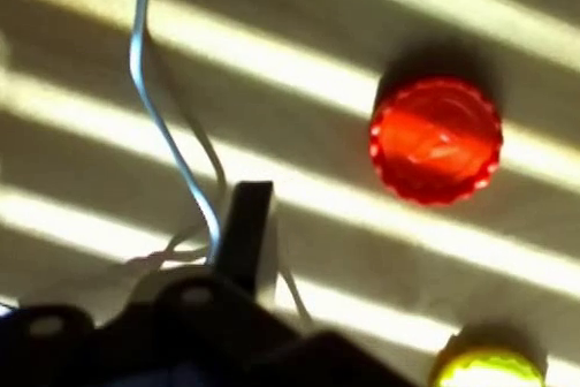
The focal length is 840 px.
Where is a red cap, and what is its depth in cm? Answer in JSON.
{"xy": [437, 123], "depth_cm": 19.4}
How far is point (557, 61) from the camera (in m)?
0.198
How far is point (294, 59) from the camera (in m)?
0.192
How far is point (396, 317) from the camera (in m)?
0.215
